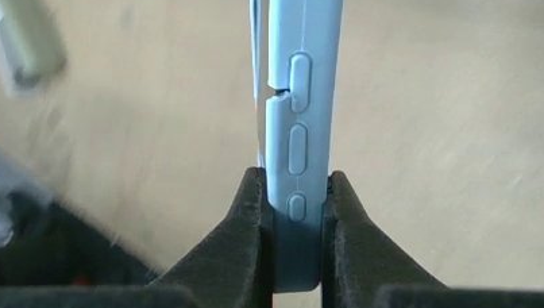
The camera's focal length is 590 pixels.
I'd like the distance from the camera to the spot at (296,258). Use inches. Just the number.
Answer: 4
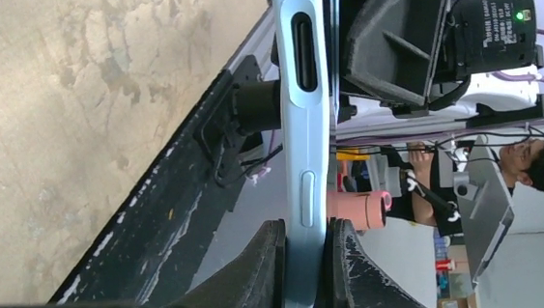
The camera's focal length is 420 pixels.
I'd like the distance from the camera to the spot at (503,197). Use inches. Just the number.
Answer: 28
